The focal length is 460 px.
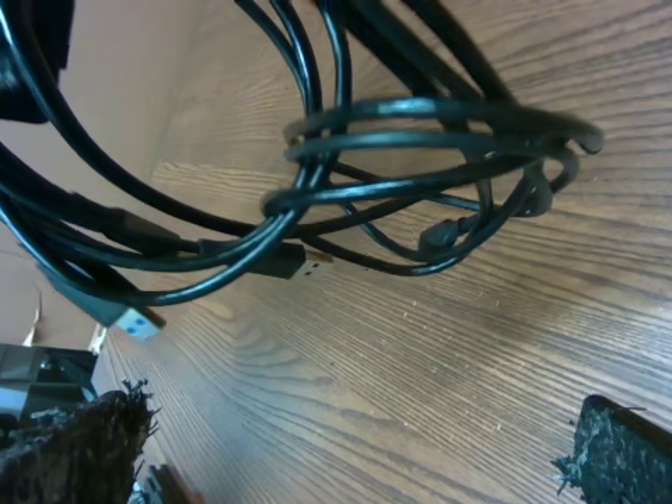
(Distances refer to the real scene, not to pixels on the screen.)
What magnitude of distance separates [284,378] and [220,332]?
143mm

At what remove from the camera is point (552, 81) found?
271mm

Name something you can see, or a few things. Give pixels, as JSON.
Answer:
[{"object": "silver-tipped plug", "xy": [132, 322]}]

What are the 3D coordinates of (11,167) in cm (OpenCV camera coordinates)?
(-7.9, -2.1, 11.5)

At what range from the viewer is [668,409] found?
0.19m

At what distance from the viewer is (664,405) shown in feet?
0.63

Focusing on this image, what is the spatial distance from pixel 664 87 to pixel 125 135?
0.84 m

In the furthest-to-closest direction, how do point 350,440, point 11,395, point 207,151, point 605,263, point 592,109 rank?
point 11,395
point 207,151
point 350,440
point 592,109
point 605,263

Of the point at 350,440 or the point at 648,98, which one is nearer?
the point at 648,98

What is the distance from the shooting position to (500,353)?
10.20 inches

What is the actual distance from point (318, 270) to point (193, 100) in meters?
0.53

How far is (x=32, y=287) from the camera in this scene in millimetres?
802

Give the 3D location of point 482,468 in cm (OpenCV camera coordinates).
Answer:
(8.3, 12.3, 25.2)

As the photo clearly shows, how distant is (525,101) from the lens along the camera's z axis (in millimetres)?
283

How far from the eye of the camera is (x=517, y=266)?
262 mm

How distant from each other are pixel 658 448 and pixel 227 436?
454 millimetres

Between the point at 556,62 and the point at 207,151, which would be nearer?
the point at 556,62

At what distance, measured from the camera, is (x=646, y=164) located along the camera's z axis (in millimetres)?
220
